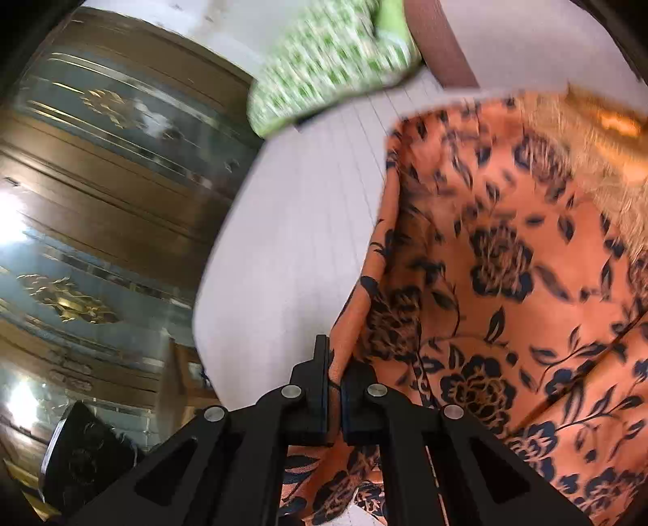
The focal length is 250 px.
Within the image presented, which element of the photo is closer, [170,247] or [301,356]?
[301,356]

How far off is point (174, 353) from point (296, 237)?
2.462 ft

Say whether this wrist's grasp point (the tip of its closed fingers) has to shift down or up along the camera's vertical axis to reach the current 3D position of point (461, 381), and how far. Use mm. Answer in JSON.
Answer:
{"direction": "down", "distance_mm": 53}

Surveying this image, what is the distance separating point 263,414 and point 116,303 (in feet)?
4.034

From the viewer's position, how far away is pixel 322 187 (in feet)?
1.404

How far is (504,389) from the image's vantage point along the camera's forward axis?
0.142 m

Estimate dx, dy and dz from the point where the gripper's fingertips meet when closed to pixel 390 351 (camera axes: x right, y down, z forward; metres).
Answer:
(0.057, 0.031, 0.077)

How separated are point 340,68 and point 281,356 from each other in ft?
1.746

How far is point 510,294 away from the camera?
0.164 meters

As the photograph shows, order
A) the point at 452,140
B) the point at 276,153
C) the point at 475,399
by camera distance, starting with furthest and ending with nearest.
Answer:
the point at 276,153 > the point at 452,140 > the point at 475,399

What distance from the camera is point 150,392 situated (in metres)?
1.084

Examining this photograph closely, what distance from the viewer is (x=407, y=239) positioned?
0.232m

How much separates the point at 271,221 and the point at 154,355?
1093 millimetres

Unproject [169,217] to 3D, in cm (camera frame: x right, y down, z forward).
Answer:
(-65.6, -24.8, 89.5)

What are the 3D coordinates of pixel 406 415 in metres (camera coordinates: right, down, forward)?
(0.025, 0.043, 0.065)

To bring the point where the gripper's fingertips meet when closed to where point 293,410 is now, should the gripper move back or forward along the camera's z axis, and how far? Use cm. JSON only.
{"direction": "back", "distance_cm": 5.6}

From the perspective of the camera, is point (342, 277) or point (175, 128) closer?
point (342, 277)

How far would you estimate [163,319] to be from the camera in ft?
3.417

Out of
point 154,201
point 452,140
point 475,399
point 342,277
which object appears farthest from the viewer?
point 154,201

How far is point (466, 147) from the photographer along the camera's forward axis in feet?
0.696

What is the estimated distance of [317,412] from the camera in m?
0.073

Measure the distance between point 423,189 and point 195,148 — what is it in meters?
0.999

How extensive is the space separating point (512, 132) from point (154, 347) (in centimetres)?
149.8

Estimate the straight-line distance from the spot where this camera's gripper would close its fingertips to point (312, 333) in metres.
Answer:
0.229

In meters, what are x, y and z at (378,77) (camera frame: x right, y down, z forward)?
(0.099, -0.354, 0.333)

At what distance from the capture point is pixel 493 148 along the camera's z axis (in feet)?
0.632

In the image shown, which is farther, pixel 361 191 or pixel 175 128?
pixel 175 128
